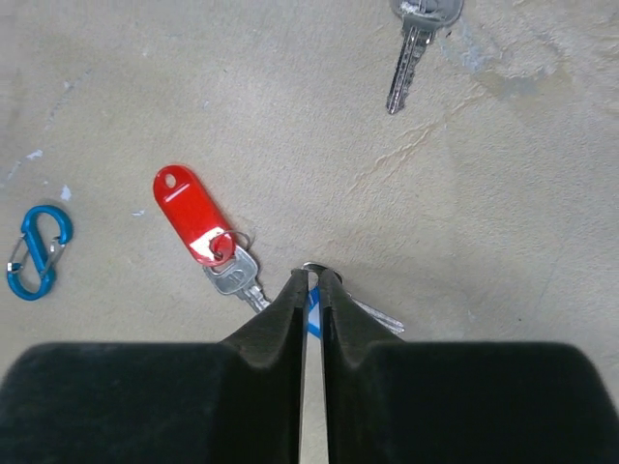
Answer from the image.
Please estimate the real-world length of the red-tagged key seen at x=194, y=215, taking its longest visible dimension. [centimetres] Answer in a sentence.
=> Measured end to end, the red-tagged key seen at x=194, y=215 is approximately 4.9 cm.
Give the depth of the blue clip seen at x=44, y=261 relative to the camera. [centimetres] Answer in a sentence.
=> The distance between the lens and the blue clip seen at x=44, y=261 is 18.1 cm.
distance from the red-tagged key seen at x=194, y=215 to the blue clip seen at x=44, y=261, in centimetres? Answer in a sentence.
=> The direct distance between the red-tagged key seen at x=194, y=215 and the blue clip seen at x=44, y=261 works out to 8.3 cm.
